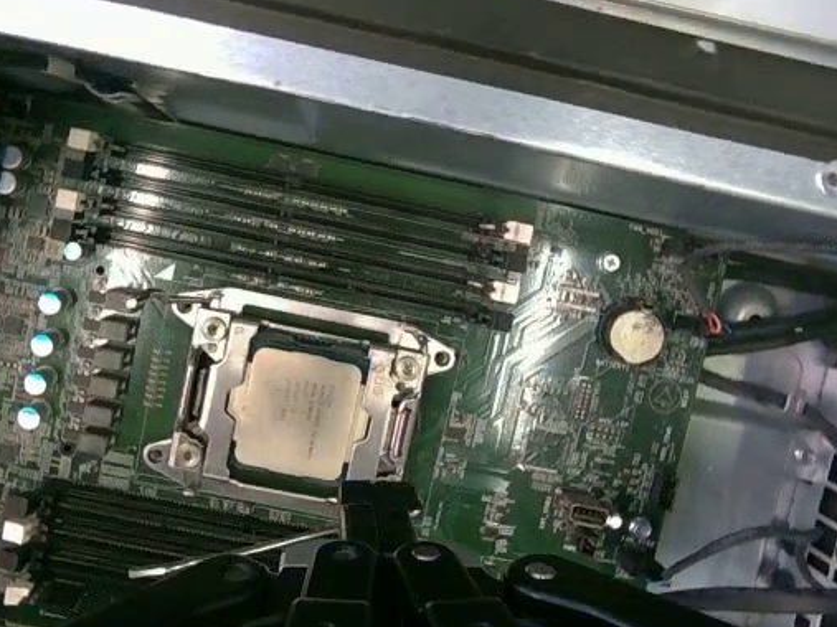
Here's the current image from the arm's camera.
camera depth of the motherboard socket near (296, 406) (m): 0.232
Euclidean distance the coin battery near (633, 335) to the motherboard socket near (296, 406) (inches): 4.9
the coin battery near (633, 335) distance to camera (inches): 9.3
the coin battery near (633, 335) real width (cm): 2.2
